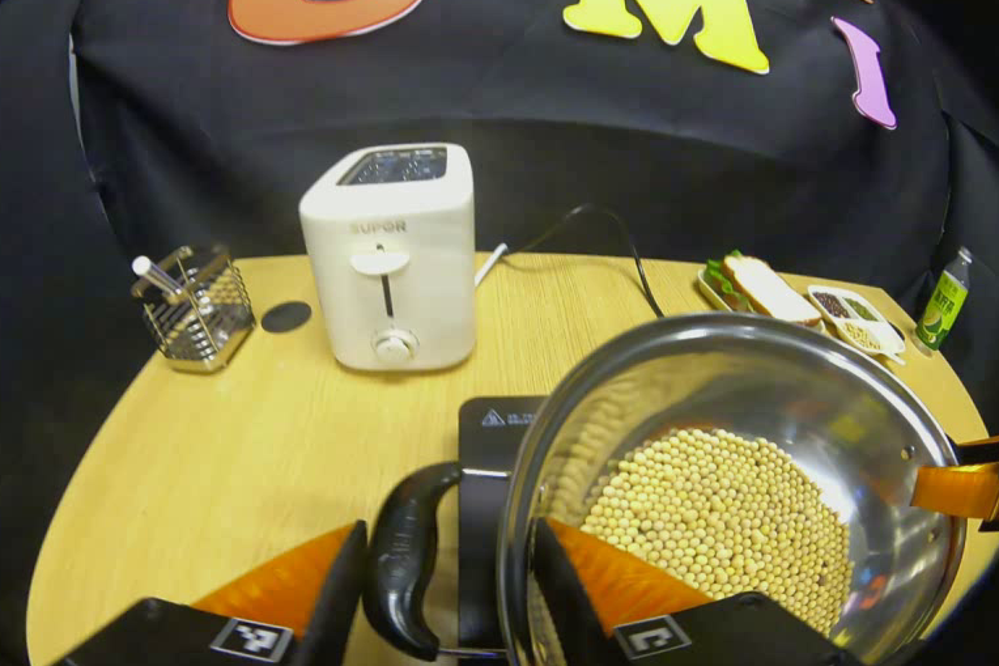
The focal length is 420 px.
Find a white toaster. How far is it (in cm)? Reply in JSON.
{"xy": [389, 203], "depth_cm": 23.2}
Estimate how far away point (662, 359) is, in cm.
17.7
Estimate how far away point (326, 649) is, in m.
0.072
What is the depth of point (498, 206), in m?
0.501
